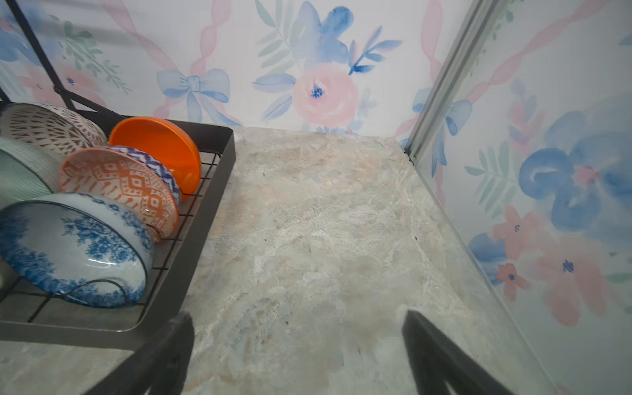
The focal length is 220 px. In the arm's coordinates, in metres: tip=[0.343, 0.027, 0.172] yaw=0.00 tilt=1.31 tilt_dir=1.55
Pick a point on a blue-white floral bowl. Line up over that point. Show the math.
Blue-white floral bowl: at (73, 239)
Going straight down, the gripper lands at: (279, 394)
Offset right in the picture ≈ -0.222 m
Offset up in the picture ≈ 0.108 m
Picture right, in the arm's axes = (cos(yaw), sin(yaw)) = (cos(0.00), sin(0.00)) = (1.000, 0.000)
Picture up, in the arm's axes = (-sin(yaw), cos(yaw)) = (0.000, 1.000)
Move = offset right · picture right + offset up · picture up = -0.222 · (1.000, 0.000) + 0.108 · (0.000, 1.000) = (-0.222, 0.108) m
New position = tip + move = (0.343, 0.027) + (-0.222, 0.108) = (0.121, 0.135) m
Length of the move = √((-0.222)² + 0.108²) = 0.247 m
Already lined up (within 0.02 m)? 0.247 ≥ 0.02, so no
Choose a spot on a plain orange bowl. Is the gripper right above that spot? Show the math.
Plain orange bowl: at (145, 133)
Going straight down, the gripper lands at: (279, 394)
Offset right in the picture ≈ -0.194 m
Offset up in the picture ≈ 0.235 m
Picture right, in the arm's axes = (cos(yaw), sin(yaw)) = (cos(0.00), sin(0.00)) = (1.000, 0.000)
Picture up, in the arm's axes = (-sin(yaw), cos(yaw)) = (0.000, 1.000)
Move = offset right · picture right + offset up · picture up = -0.194 · (1.000, 0.000) + 0.235 · (0.000, 1.000) = (-0.194, 0.235) m
New position = tip + move = (0.343, 0.027) + (-0.194, 0.235) = (0.149, 0.262) m
Length of the move = √((-0.194)² + 0.235²) = 0.305 m
Lined up (within 0.02 m)? 0.305 ≥ 0.02, so no
